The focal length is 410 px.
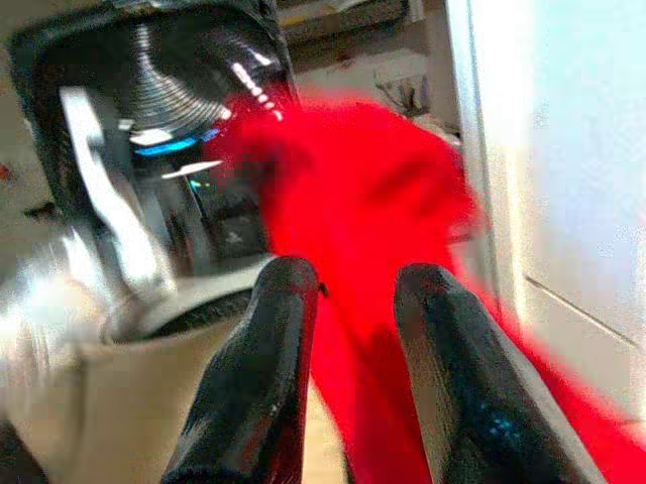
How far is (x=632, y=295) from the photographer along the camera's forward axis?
0.248 metres

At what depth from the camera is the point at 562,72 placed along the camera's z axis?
25.5 centimetres

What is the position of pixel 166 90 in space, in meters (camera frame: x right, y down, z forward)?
(-0.260, -0.244, 0.674)

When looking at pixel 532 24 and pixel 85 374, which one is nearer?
pixel 532 24

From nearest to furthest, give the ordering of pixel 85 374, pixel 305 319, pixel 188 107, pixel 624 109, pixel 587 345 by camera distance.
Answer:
pixel 305 319
pixel 624 109
pixel 587 345
pixel 85 374
pixel 188 107

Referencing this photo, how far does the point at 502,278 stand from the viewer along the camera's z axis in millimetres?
370

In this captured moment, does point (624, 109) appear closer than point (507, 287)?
Yes

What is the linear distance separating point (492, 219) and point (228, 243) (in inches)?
22.07

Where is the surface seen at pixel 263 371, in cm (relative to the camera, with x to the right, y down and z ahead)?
(-0.9, 2.0, 6.1)

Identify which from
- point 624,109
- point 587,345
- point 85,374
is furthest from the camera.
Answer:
point 85,374

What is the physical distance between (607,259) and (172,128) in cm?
65.5

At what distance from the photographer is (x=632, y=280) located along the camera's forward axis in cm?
24.5

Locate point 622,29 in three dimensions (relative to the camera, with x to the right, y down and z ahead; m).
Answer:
(0.153, -0.106, 0.208)

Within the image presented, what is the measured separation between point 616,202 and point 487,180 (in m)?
0.118

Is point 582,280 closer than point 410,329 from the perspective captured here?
No

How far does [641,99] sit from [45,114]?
30.57 inches

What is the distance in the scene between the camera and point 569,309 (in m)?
0.312

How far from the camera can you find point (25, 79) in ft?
2.056

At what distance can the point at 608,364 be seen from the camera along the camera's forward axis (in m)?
0.286

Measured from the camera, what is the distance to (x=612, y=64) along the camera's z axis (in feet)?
0.718

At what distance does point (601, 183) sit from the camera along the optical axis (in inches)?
9.76

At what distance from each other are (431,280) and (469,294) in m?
0.011
